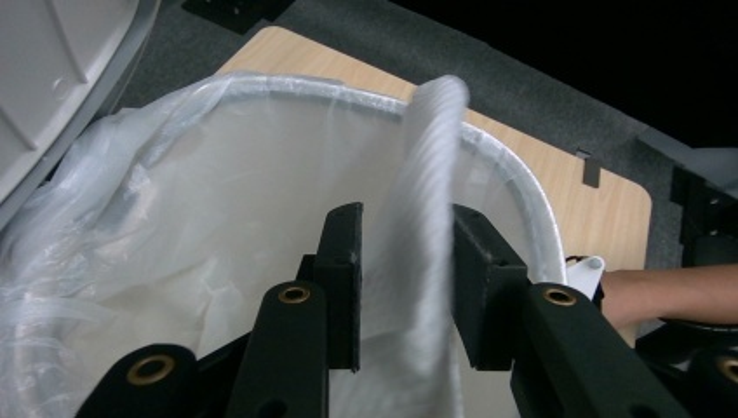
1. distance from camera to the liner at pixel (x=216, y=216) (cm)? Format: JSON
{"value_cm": 23.5}
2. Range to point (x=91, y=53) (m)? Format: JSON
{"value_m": 0.145}
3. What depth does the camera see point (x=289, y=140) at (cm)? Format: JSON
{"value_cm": 21.8}
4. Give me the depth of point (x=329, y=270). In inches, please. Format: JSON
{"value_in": 2.9}
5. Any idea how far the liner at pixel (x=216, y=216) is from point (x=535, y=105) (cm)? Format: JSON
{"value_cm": 155.3}
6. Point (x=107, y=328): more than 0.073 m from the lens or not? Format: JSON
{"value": true}
